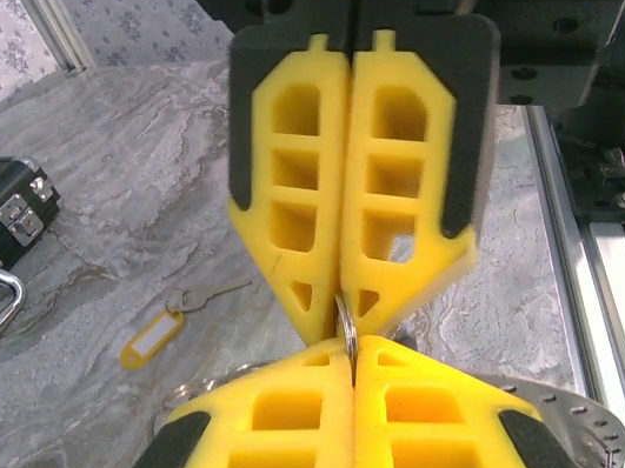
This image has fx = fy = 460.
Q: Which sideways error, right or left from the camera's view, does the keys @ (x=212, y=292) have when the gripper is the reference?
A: left
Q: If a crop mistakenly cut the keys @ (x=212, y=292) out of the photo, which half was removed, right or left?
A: left
